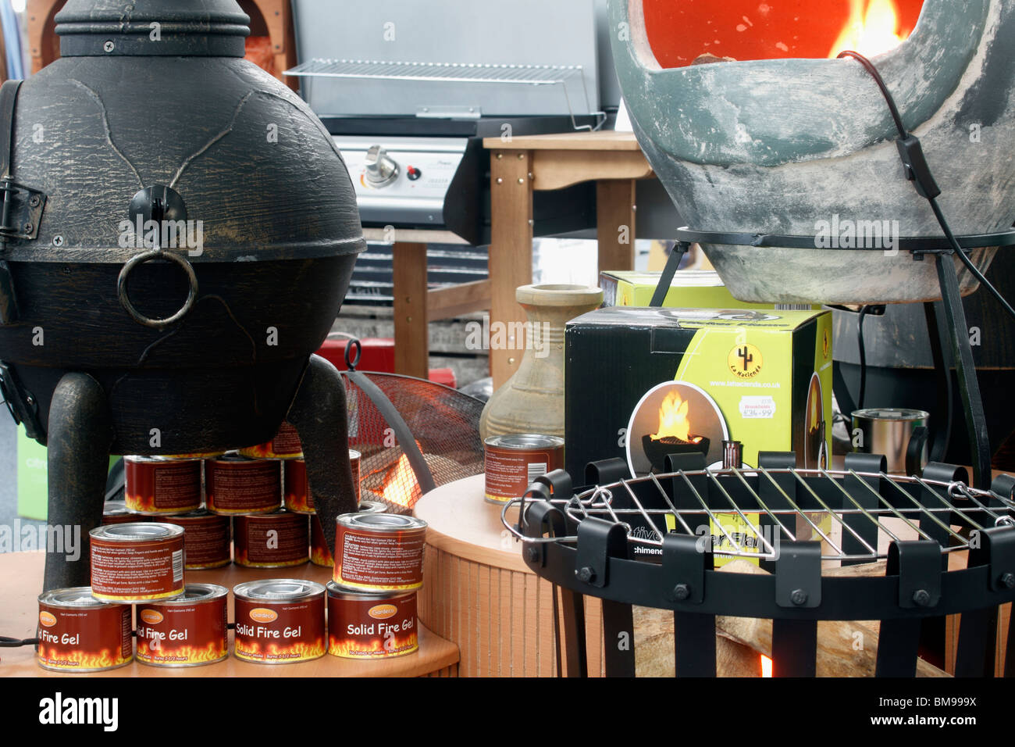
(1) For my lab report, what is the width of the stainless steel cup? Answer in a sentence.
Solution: From the image, the width of the stainless steel cup is estimated at 8 cm.
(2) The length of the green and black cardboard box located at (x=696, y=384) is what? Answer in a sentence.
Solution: In the real world, the longest dimension of the green and black cardboard box located at (x=696, y=384) is about 27 cm.
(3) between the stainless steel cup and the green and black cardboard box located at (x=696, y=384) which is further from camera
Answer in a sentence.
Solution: Comparing how far the stainless steel cup and the green and black cardboard box located at (x=696, y=384) are from the camera, the farther is the stainless steel cup.
